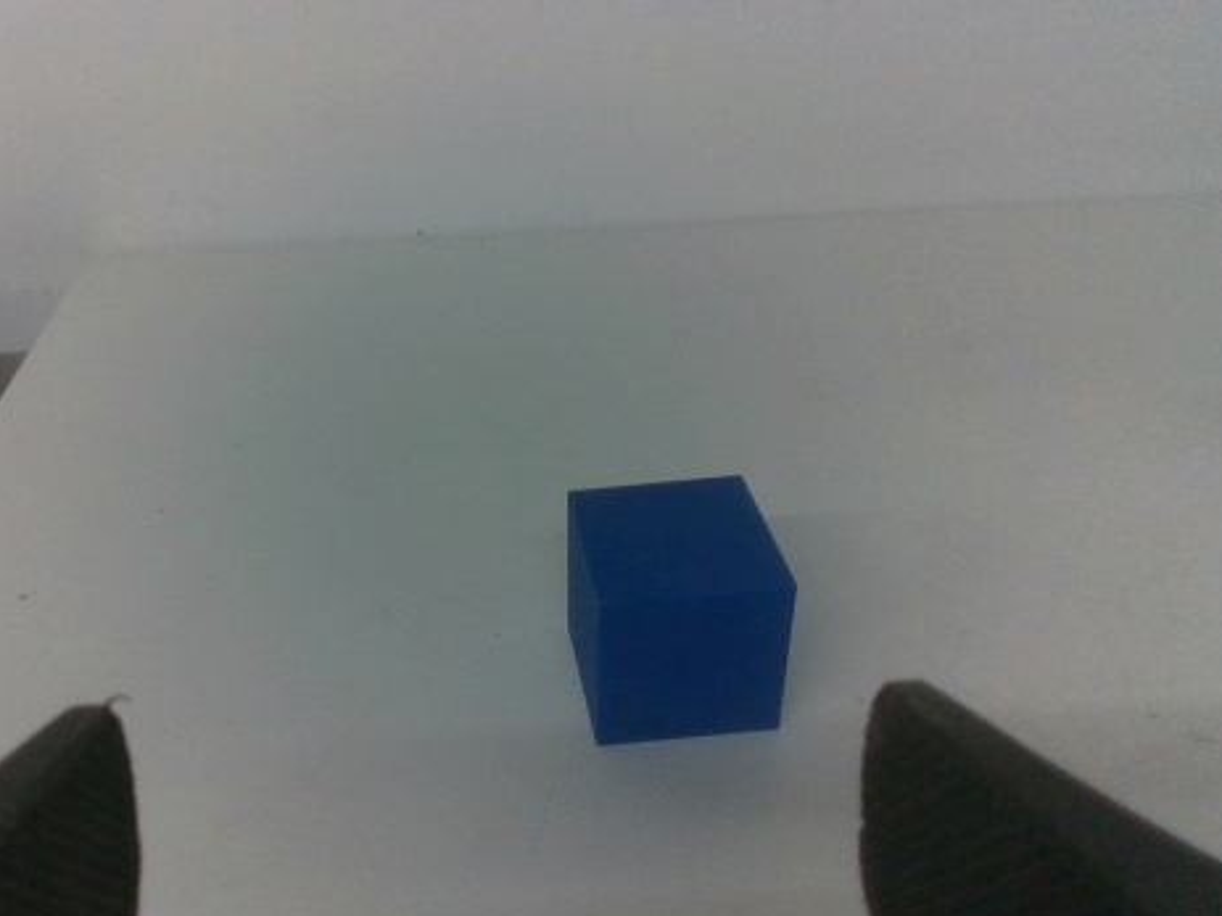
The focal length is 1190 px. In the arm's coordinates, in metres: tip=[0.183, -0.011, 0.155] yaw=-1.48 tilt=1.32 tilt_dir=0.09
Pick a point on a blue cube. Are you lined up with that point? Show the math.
Blue cube: at (679, 608)
Where the gripper would land if it went straight down: below the picture
Error right in the picture ≈ 0.049 m
Error up in the picture ≈ 0.138 m
Picture right, in the arm's axes = (cos(yaw), sin(yaw)) = (cos(-1.48), sin(-1.48)) = (0.091, -0.996)
Picture up, in the arm's axes = (-sin(yaw), cos(yaw)) = (0.996, 0.091)
Move = error right · picture right + error up · picture up = 0.049 · (0.091, -0.996) + 0.138 · (0.996, 0.091) = (0.142, -0.036) m
New position = tip + move = (0.183, -0.011) + (0.142, -0.036) = (0.325, -0.047) m
Length of the move = √(0.142² + (-0.036)²) = 0.146 m
Lined up (within 0.02 m)? 0.146 ≥ 0.02, so no
